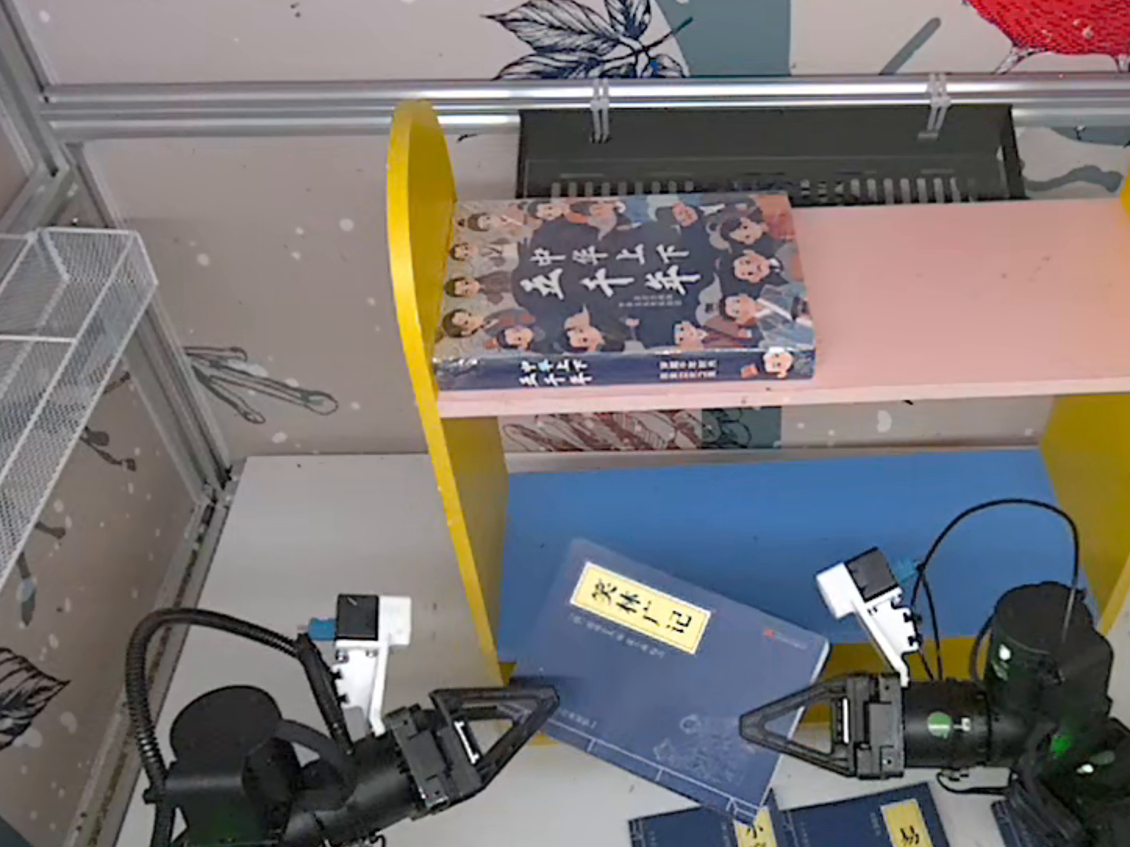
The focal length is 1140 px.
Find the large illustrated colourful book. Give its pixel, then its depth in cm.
(572, 289), 73.0 cm
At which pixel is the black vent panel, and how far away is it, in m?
(929, 160), 0.953 m
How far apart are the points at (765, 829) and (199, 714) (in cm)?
47.6
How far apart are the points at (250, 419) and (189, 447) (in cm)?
6.9
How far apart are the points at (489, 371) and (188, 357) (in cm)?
62.0
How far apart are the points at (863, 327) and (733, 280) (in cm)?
9.2
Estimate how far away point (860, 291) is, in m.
0.773
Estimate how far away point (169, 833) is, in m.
0.611
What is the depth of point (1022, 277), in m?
0.785
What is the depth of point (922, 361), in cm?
72.3
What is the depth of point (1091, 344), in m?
0.737
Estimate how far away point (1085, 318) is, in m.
0.760
